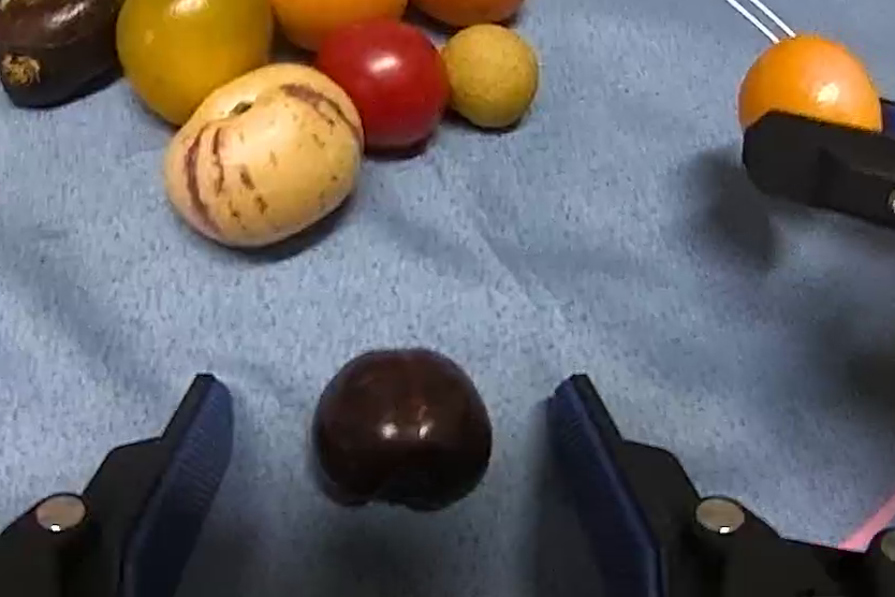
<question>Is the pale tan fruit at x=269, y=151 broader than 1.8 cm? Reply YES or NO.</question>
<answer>YES</answer>
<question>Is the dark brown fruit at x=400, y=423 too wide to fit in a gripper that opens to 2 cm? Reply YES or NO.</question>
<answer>YES</answer>
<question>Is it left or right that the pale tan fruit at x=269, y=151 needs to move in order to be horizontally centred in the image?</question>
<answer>right</answer>
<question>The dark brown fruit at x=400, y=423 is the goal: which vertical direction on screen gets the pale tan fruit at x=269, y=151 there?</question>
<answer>down</answer>
